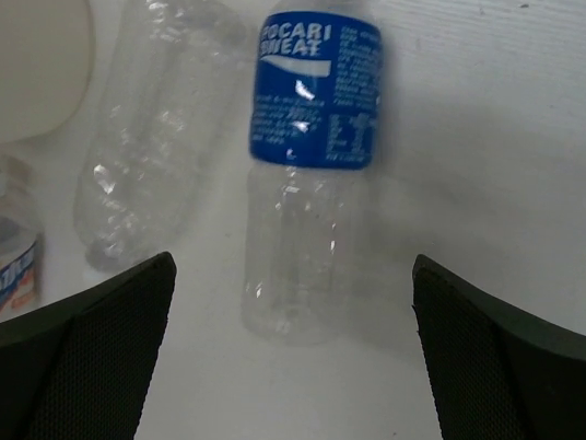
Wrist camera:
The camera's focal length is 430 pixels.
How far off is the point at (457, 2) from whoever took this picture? 0.210m
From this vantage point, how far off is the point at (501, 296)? 0.249m
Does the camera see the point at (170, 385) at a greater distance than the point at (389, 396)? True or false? true
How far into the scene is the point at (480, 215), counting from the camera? 0.239m
